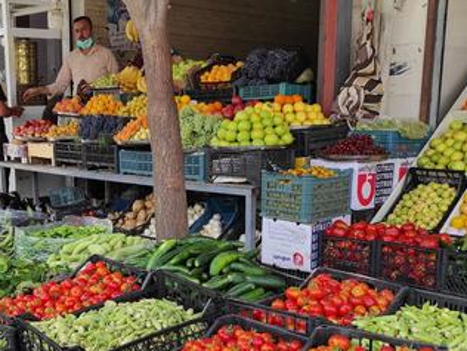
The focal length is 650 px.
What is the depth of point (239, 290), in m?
3.576
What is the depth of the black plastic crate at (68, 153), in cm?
702.0
